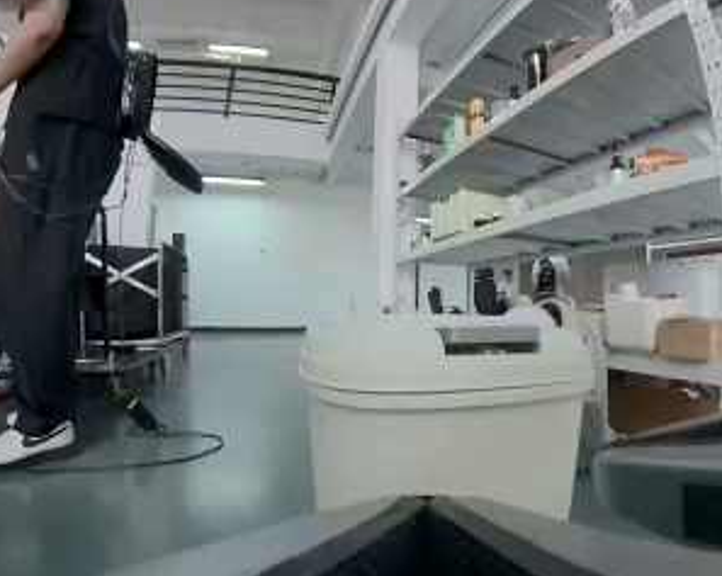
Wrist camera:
<question>camera to pixel (596, 52) distance pls
Round it.</question>
<answer>31 inches, roughly.</answer>
<question>What depth would a depth sensor at the camera report for the bin at (446, 414)? Round it. If something is missing from the image, reply "n/a".</question>
<answer>7 inches.</answer>
